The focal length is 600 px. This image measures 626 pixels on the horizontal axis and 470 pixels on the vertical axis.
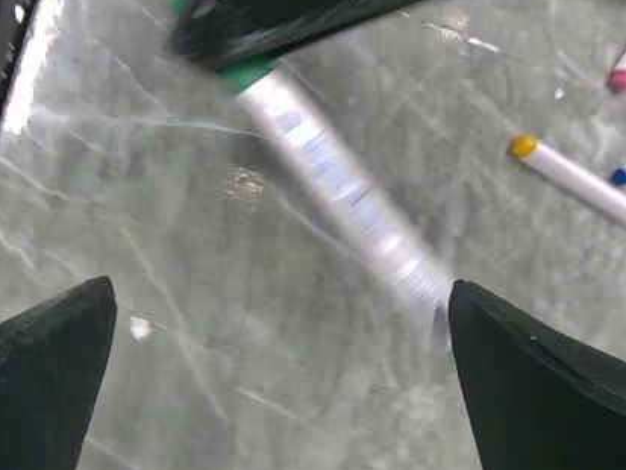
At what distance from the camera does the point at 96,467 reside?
0.780 feet

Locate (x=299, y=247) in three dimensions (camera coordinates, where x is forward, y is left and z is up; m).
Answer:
(0.268, 0.006, -0.006)

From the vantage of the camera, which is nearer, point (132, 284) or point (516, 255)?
point (132, 284)

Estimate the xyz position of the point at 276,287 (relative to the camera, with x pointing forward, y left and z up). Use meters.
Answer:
(0.264, 0.016, -0.023)

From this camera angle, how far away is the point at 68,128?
0.778 ft

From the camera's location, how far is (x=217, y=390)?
25.5cm

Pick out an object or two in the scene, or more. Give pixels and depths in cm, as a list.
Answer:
- marker [334, 172]: 15.5 cm

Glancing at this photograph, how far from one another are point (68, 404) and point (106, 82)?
0.159 metres

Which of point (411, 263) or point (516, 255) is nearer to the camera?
point (411, 263)

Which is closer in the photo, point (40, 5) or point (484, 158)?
point (40, 5)

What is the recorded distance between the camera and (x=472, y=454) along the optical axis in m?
0.295

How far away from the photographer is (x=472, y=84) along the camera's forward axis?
11.85 inches

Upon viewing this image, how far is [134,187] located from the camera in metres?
0.245

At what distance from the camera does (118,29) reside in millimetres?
245

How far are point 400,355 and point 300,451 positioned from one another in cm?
6.3

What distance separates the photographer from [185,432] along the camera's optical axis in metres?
0.250

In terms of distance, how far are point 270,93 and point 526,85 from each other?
20.6 cm

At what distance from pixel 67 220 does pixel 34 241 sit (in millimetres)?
15
